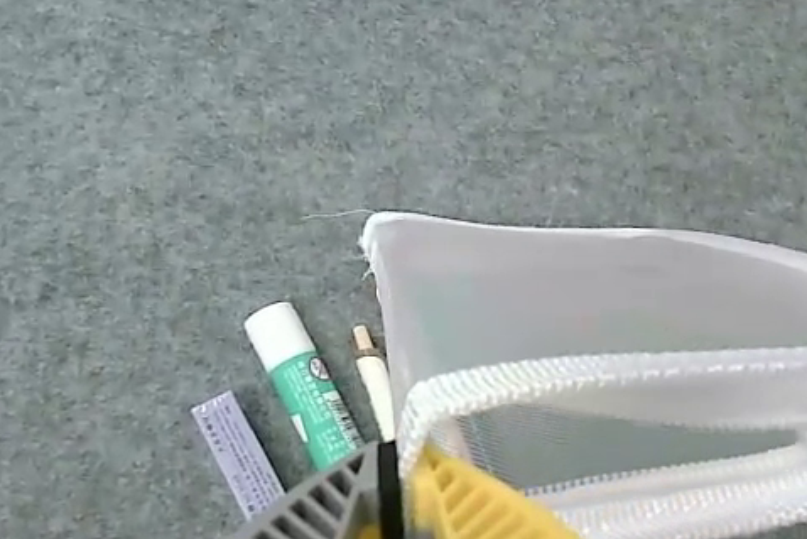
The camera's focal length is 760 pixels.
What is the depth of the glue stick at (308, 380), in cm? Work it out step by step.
Real size ~ 1.9 cm
Endpoints: (279, 396), (326, 372)
Apparent size = sqrt((326 - 279)**2 + (396 - 372)**2) = 53 px
Distance from the camera = focal length * real size / apparent size = 760 * 1.9 / 53 = 27.2 cm
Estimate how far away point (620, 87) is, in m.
0.37
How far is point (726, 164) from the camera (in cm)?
36.6
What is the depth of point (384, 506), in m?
0.12
